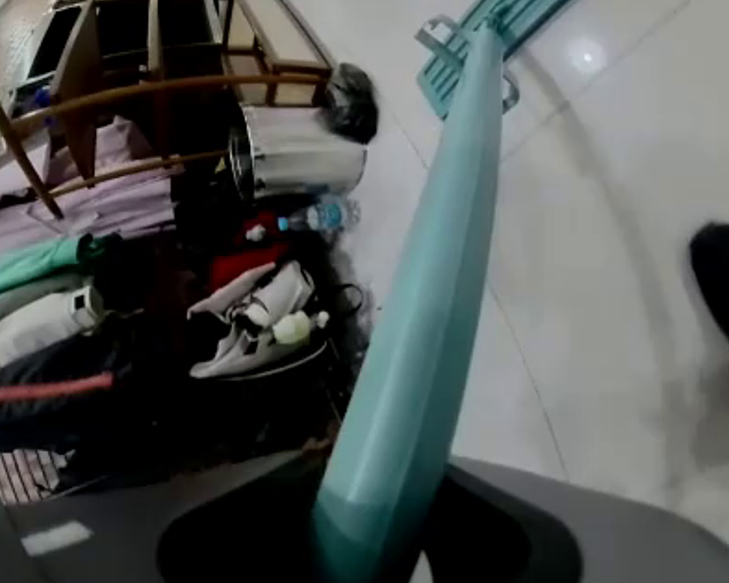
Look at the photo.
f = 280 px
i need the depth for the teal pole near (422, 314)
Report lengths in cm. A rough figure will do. 9 centimetres.
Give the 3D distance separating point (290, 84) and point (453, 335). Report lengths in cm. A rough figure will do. 73 centimetres.
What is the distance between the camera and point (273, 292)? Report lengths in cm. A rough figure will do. 68 centimetres.
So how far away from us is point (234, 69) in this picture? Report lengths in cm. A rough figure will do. 87 centimetres.
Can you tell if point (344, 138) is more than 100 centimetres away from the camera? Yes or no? No.
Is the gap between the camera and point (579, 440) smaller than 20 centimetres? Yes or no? No.
